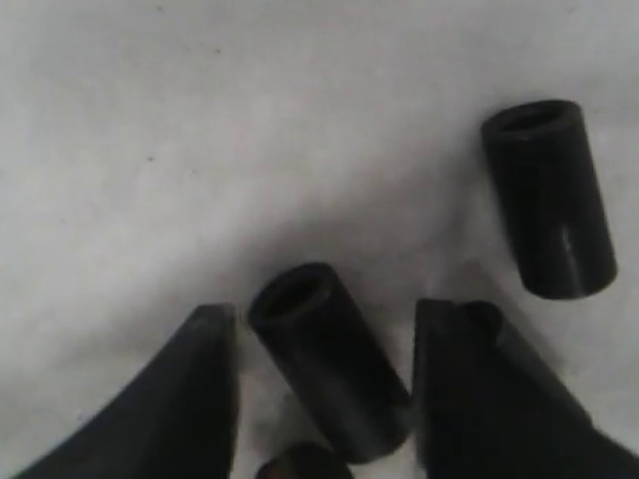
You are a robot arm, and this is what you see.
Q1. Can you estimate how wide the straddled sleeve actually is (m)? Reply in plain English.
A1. The estimated width of the straddled sleeve is 0.018 m.

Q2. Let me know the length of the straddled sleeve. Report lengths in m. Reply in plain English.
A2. The actual length of the straddled sleeve is close to 0.038 m.

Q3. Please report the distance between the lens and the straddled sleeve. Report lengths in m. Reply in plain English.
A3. The depth of the straddled sleeve is 0.121 m.

